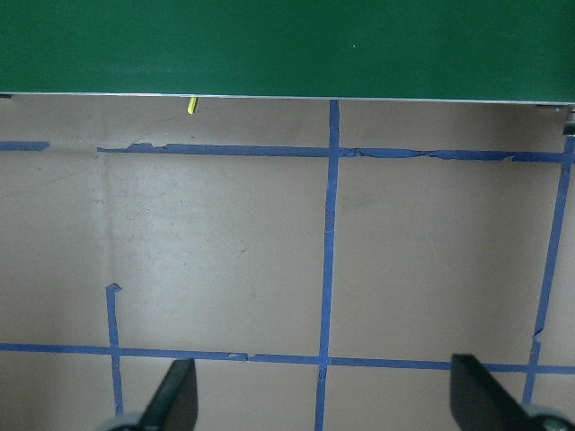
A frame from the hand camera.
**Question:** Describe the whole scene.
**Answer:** A tan surface is crossed by strips of blue tape that form a rough grid, with some strips torn or missing. A dark green area fills the top of the view, and a small yellow piece sticks out near its edge. Two dark, blurry gripper tips reach in from the bottom, and no objects sit between them.

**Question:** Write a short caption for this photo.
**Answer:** A bare tan surface is marked out with a grid of blue tape.

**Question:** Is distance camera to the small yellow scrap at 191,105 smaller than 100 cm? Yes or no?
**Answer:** yes

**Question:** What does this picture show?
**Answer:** It shows a light brown surface divided by lines of blue tape, with a dark green panel along the top and dark gripper tips at the bottom.

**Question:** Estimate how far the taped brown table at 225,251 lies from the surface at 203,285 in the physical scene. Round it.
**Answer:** 5 cm

